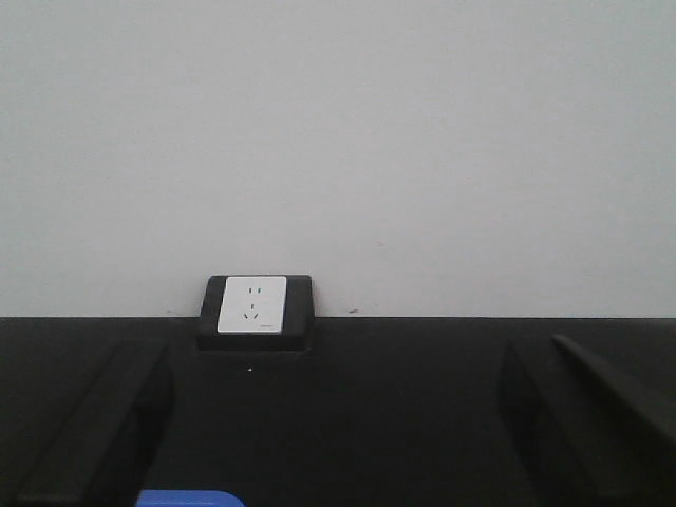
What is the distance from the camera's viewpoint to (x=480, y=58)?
2.090 feet

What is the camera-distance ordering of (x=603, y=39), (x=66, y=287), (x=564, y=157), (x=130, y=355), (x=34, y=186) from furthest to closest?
1. (x=66, y=287)
2. (x=34, y=186)
3. (x=564, y=157)
4. (x=603, y=39)
5. (x=130, y=355)

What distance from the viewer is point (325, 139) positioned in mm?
684

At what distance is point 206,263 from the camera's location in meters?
0.759

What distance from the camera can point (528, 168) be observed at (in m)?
0.676

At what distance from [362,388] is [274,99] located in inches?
14.80

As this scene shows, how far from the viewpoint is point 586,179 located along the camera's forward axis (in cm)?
67.4

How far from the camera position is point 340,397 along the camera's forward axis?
597 millimetres

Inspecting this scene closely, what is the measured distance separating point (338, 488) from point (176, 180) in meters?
0.449

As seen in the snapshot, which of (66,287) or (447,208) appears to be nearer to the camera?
(447,208)

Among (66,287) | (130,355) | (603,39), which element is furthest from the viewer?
(66,287)

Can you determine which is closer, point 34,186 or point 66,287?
point 34,186

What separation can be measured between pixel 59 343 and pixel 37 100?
1.098ft

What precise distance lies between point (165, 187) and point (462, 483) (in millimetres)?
519

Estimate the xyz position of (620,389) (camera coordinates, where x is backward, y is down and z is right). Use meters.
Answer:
(-0.086, 0.025, 0.046)

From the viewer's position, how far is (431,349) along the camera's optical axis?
26.73 inches

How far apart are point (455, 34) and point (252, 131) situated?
28.0 cm

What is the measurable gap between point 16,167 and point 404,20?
1.840ft

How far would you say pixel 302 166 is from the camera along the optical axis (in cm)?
69.8

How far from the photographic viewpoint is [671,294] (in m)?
0.717

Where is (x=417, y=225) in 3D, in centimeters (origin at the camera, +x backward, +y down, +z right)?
(-71.3, -1.6, 11.0)

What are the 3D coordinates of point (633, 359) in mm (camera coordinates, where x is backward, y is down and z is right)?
(-636, 149, 358)
